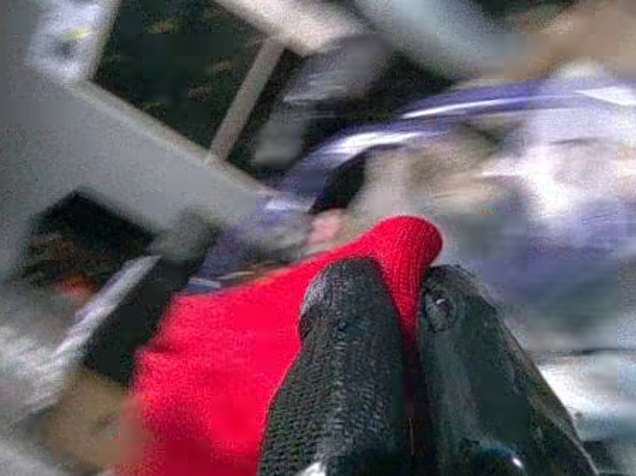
- In the actual world, the spot at x=354, y=322 is how far from the spot at x=313, y=301, in inches? Digits only.
= 0.4
- From the spot at x=522, y=365, how far is the spot at x=448, y=459, in inches? Digits only.
= 0.6
- Estimate depth: the spot at x=448, y=459. Measure in inches. Digits only.
= 2.3
- Looking at this photo, what's the depth of the spot at x=517, y=350, in inches? Digits only.
= 2.7
- From this vantage point, how far off is the spot at x=313, y=301, in inches? Digits only.
= 3.1
- What's the camera's distance to the spot at x=400, y=391, in inches? Digits only.
= 2.5
